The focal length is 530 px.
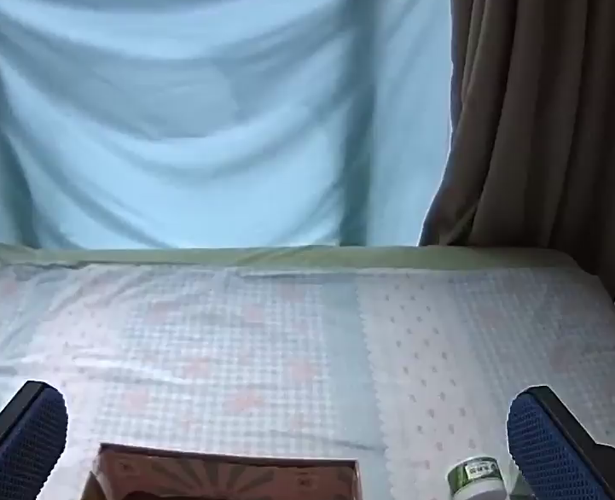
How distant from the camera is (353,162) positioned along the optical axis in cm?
125.2

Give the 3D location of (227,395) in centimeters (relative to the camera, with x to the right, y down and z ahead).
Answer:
(-12.2, 22.3, 77.6)

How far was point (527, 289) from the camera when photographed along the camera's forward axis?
985 mm

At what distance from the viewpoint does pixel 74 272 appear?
3.360ft

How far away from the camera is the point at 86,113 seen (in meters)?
1.156

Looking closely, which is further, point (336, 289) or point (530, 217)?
point (530, 217)

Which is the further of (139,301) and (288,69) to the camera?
(288,69)

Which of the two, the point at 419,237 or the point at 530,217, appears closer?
the point at 530,217

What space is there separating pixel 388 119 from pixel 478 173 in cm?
26.5

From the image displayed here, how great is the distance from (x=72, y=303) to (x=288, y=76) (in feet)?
2.205

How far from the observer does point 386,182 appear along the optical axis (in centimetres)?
128.6

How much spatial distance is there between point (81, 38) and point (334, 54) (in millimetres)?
589

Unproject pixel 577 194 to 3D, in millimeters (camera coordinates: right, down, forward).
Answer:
(623, -126, 1089)

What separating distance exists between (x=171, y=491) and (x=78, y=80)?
37.44 inches

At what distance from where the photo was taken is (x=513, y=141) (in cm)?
98.0

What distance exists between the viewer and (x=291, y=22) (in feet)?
3.508

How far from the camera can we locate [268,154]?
1.220 m
